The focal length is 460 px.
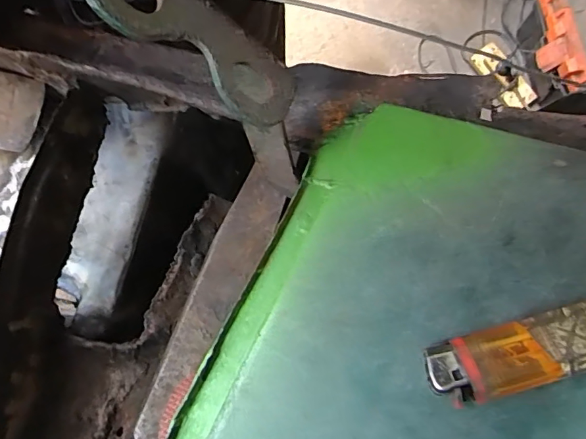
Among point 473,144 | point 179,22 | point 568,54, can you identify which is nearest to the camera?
point 179,22

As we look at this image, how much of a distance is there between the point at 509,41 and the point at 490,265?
1.331 m

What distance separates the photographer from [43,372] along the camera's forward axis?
11.15 inches

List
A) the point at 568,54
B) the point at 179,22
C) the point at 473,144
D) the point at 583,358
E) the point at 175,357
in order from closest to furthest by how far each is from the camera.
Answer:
the point at 179,22 → the point at 583,358 → the point at 473,144 → the point at 175,357 → the point at 568,54

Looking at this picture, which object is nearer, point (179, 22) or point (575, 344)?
point (179, 22)

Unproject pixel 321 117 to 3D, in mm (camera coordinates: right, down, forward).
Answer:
(16, -56, 255)

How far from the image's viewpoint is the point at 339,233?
199 millimetres

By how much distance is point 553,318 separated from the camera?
17.2 centimetres

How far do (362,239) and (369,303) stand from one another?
0.090 ft

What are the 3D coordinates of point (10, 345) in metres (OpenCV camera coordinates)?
(-0.157, 0.070, 0.260)

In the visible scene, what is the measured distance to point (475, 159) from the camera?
8.11 inches

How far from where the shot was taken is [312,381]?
7.11 inches

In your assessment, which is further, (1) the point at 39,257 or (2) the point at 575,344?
(1) the point at 39,257

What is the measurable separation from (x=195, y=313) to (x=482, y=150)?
0.706 ft

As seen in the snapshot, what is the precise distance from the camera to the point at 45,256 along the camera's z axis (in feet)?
0.902

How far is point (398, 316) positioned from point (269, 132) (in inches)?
3.96

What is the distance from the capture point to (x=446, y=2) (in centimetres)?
131.4

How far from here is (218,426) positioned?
180 mm

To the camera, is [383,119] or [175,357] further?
[175,357]

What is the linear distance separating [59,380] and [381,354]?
0.214m

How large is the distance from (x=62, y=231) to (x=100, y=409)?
0.383 feet

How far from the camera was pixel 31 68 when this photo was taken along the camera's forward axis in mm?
284

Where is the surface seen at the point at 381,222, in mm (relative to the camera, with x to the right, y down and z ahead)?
(39, 1, 199)
